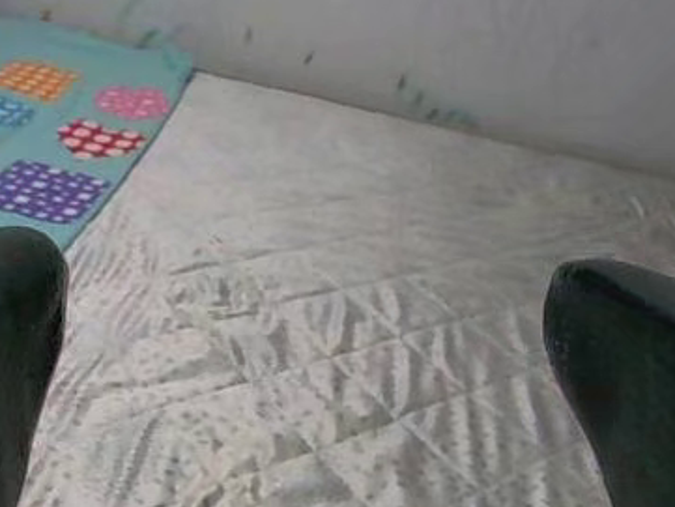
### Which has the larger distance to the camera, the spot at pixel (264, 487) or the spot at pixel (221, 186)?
the spot at pixel (221, 186)

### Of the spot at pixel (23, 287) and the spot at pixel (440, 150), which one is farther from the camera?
the spot at pixel (440, 150)

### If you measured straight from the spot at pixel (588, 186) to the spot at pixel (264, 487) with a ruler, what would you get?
90.9 centimeters

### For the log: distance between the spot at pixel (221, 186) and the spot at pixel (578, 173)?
66.3 centimeters

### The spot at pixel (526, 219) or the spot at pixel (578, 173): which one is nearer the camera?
the spot at pixel (526, 219)

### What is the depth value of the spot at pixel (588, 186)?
131.0 centimeters

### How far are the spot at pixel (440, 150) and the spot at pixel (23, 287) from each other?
125.4 centimeters

